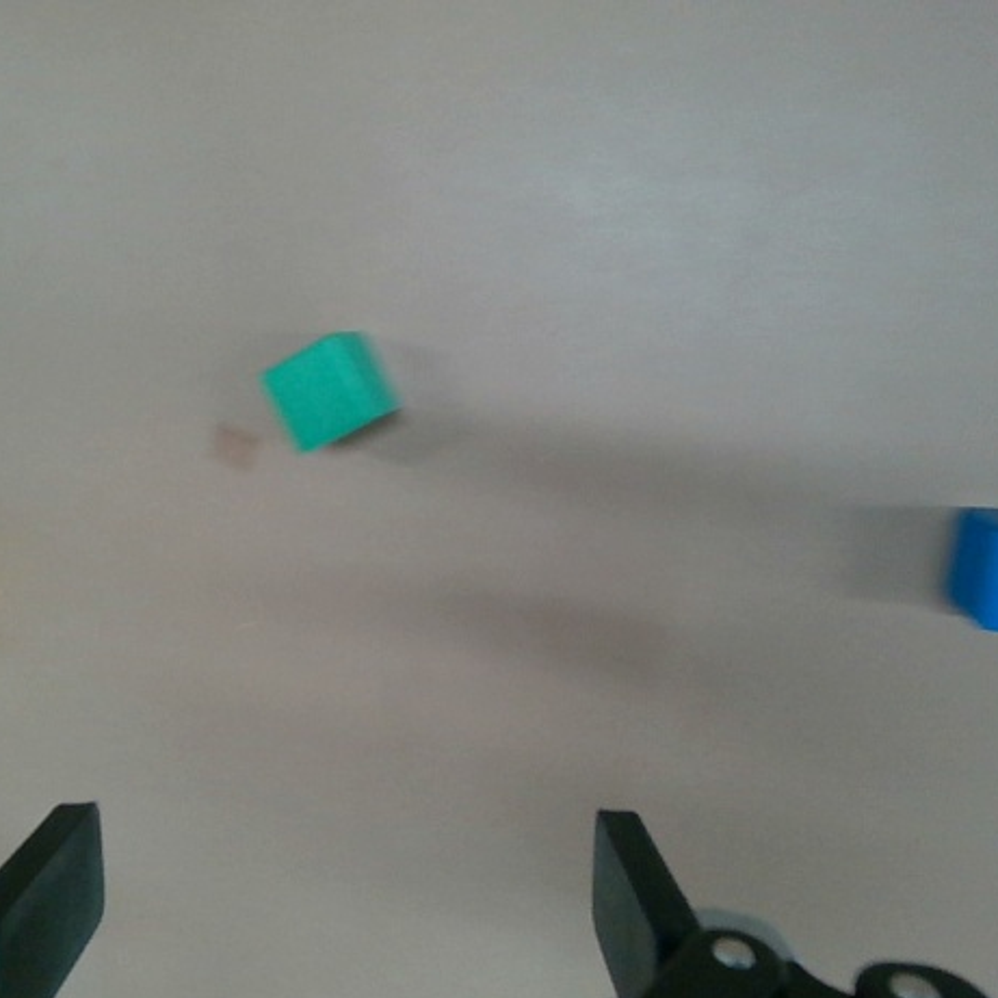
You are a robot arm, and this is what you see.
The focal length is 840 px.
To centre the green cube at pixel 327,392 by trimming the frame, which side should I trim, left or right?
right
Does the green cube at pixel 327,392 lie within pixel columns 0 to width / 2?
yes
